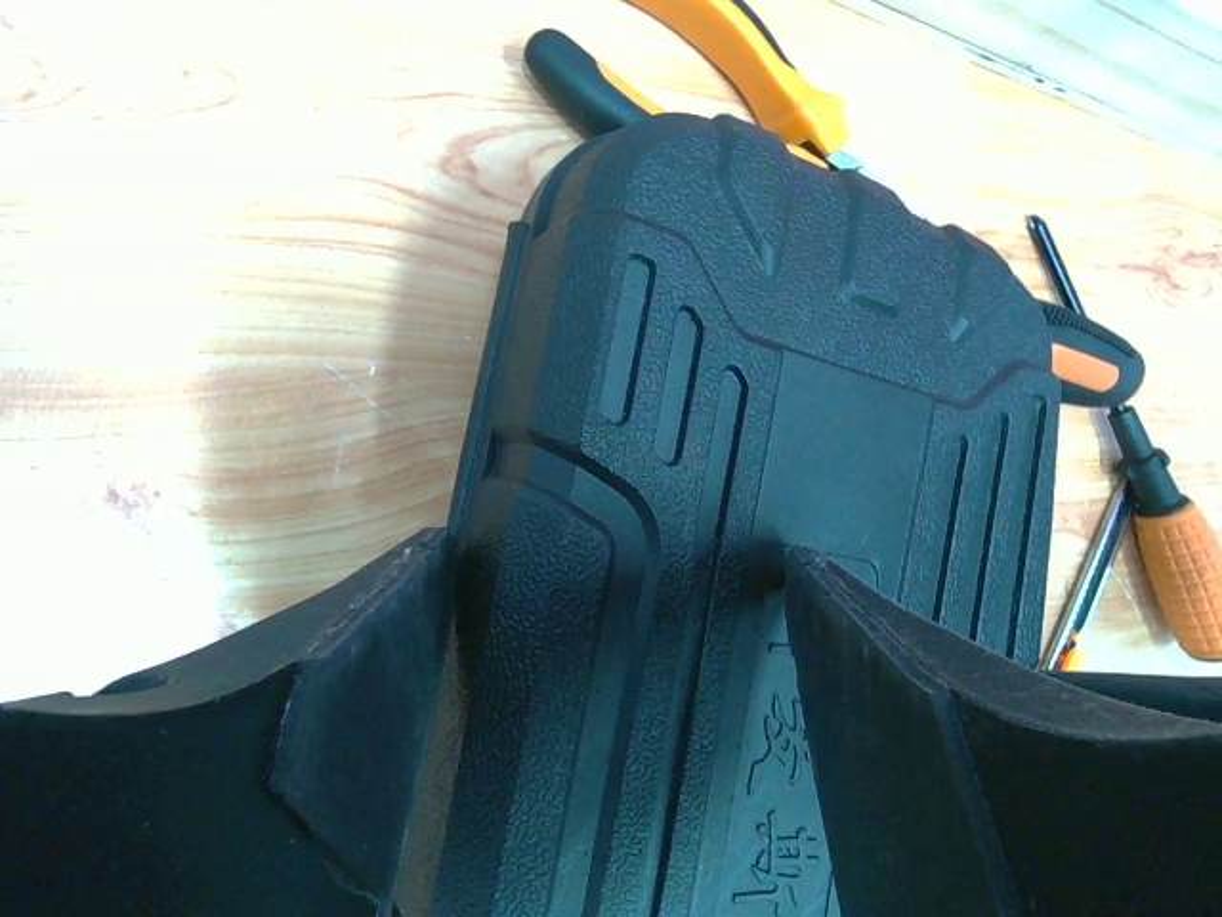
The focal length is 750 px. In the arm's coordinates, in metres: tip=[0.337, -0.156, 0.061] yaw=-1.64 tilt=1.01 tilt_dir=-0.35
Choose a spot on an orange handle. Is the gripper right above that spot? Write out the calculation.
Orange handle: pixel (1180, 553)
Going straight down, the gripper lands at: (619, 558)
Error right in the picture: about 0.247 m
Error up in the picture: about 0.000 m
Picture right, in the arm's axes = (cos(yaw), sin(yaw)) = (cos(-1.64), sin(-1.64)) = (-0.069, -0.998)
Picture up, in the arm's axes = (-sin(yaw), cos(yaw)) = (0.998, -0.069)
Move = error right * picture right + error up * picture up = 0.247 * (-0.069, -0.998) + 0.000 * (0.998, -0.069) = (-0.017, -0.247) m
New position = tip + move = (0.337, -0.156) + (-0.017, -0.247) = (0.320, -0.403) m
Length of the move = sqrt((-0.017)^2 + (-0.247)^2) = 0.248 m
Lined up (within 0.02 m)? 0.248 >= 0.02, so no
